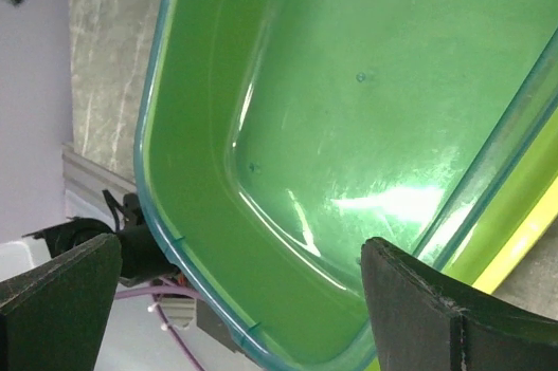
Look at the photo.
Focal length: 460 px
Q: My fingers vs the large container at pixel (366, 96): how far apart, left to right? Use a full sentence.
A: The left/right displacement of the large container relative to the tool tip is 8.3 centimetres right.
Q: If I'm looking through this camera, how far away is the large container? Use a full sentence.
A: The depth of the large container is 32.9 centimetres.
